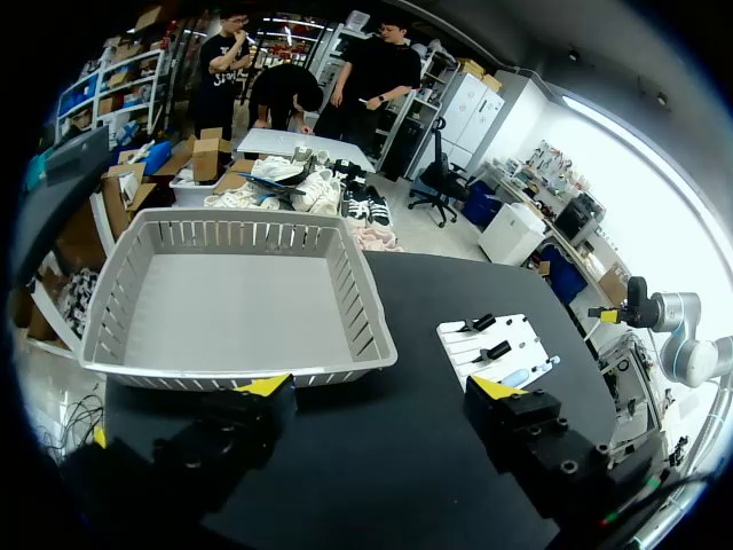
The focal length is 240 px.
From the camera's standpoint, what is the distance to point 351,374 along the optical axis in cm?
22.8

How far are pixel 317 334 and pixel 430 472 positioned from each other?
0.23 metres

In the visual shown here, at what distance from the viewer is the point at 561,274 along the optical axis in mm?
2250

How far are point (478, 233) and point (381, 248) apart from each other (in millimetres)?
2592

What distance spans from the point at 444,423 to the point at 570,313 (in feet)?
10.58

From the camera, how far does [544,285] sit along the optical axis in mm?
768

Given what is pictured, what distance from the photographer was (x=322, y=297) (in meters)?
0.35

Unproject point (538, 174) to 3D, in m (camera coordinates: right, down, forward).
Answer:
(2.360, -1.731, 2.817)

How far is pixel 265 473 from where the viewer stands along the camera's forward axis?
16.6cm

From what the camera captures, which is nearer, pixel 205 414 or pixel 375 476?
pixel 205 414

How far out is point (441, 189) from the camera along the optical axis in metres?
2.47

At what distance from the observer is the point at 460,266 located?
571 millimetres

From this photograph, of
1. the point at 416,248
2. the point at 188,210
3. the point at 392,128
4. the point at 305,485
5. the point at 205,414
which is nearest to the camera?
the point at 205,414

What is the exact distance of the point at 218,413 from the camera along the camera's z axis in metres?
0.06

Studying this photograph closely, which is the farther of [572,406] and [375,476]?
[572,406]

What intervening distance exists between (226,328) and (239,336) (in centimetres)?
2.2

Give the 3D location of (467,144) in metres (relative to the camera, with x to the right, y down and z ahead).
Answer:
(1.249, -2.127, 2.968)

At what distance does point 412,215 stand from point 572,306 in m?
2.38

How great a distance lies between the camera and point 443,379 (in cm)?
33.0

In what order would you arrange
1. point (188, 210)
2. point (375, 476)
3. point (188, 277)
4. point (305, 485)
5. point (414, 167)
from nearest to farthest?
point (305, 485)
point (375, 476)
point (188, 210)
point (188, 277)
point (414, 167)

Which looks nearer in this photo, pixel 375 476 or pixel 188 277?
pixel 375 476

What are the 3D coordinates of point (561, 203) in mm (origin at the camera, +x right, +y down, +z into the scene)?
(2467, -1180, 2522)

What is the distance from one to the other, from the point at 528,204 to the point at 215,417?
306.4 cm
